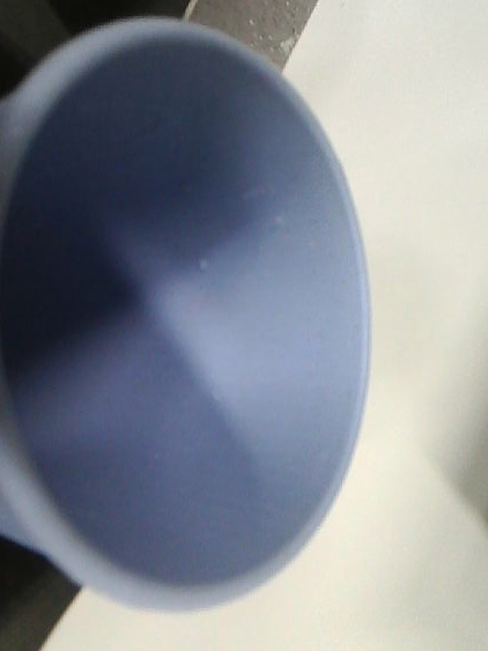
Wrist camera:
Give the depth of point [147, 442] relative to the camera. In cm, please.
12.7
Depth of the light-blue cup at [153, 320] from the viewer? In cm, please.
14.0
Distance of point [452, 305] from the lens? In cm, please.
32.7
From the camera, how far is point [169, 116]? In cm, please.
10.5
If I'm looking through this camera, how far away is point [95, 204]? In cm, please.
12.8
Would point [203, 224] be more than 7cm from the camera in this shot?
Yes
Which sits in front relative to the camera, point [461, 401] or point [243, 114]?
point [243, 114]
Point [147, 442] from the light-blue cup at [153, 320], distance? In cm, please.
3.0
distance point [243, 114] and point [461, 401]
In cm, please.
24.8
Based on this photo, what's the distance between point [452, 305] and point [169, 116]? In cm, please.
26.1
